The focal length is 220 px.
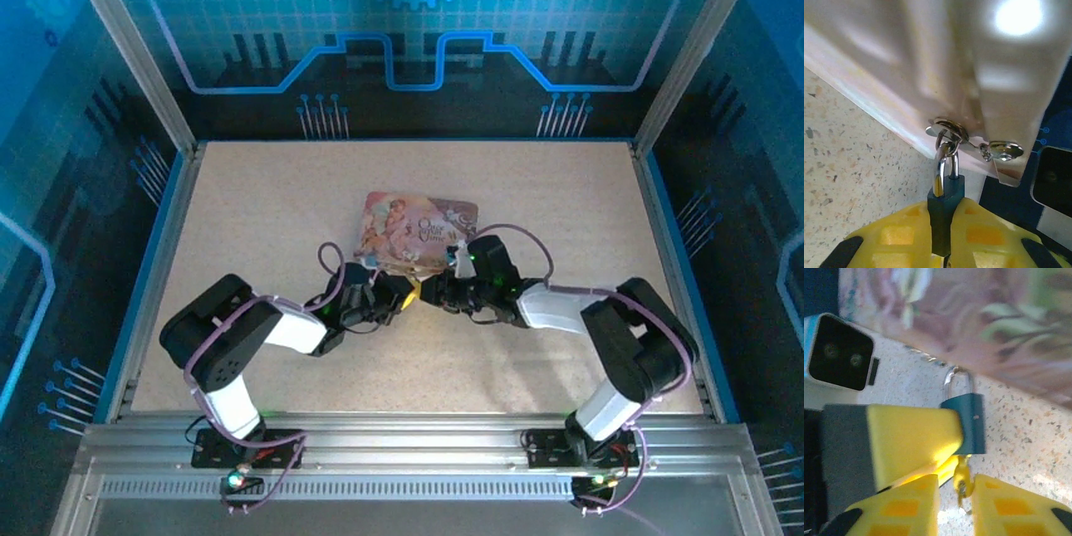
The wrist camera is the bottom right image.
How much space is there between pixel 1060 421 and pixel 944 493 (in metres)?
0.14

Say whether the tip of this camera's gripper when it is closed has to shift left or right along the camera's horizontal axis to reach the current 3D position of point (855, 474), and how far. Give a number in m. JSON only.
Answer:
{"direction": "left", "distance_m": 0.041}

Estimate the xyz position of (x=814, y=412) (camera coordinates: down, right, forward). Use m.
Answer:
(0.006, -0.069, 0.126)

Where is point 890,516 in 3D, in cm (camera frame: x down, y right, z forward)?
(3.2, -1.3, 6.2)

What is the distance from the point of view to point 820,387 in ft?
0.47

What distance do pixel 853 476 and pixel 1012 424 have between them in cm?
10.0

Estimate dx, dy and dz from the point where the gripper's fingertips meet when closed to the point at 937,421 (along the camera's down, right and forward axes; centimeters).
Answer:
(-2.7, -0.7, 0.0)

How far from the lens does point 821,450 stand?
0.12 metres

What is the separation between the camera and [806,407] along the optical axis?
138 mm

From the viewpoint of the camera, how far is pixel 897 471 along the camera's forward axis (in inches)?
3.24

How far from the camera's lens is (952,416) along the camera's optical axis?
0.10 meters

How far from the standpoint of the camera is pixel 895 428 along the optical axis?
8.8 cm

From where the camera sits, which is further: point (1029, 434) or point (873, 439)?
point (1029, 434)

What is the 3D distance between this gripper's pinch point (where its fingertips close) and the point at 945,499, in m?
0.13

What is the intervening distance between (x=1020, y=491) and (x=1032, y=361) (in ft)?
0.28

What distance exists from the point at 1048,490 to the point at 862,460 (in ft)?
0.34

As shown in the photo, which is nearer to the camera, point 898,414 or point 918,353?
point 898,414

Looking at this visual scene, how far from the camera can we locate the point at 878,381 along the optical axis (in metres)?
0.37

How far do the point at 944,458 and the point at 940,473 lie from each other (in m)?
0.02

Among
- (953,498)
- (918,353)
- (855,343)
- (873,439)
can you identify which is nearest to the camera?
(873,439)

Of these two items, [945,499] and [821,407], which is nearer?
[821,407]

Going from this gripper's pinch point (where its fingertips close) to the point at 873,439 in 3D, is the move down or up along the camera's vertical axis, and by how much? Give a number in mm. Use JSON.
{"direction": "up", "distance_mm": 21}

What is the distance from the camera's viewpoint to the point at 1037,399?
0.13m

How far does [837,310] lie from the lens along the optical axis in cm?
61.4

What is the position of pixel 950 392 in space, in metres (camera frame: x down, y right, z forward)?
(-0.008, 0.012, 0.201)

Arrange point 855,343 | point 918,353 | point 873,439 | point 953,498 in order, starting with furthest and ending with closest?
point 918,353 > point 953,498 > point 855,343 > point 873,439
